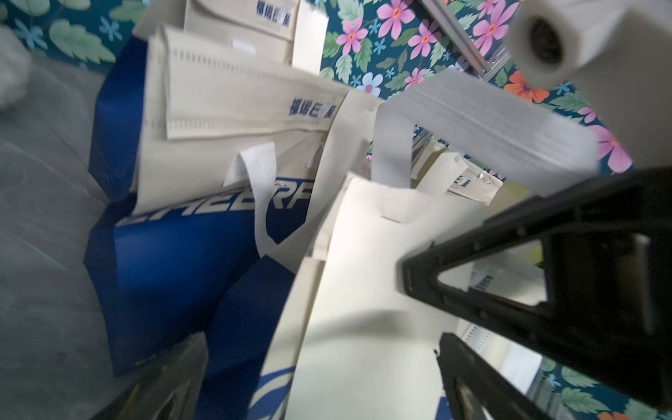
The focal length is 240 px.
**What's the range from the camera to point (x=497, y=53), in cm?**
Approximately 75 centimetres.

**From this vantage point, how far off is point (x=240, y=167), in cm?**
Approximately 15 centimetres.

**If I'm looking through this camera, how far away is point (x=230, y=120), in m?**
Approximately 0.11 metres.

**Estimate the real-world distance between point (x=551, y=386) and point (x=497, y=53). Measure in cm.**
Approximately 89 centimetres.

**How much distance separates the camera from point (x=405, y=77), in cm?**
Approximately 69 centimetres.

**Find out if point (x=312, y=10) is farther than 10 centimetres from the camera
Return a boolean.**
True

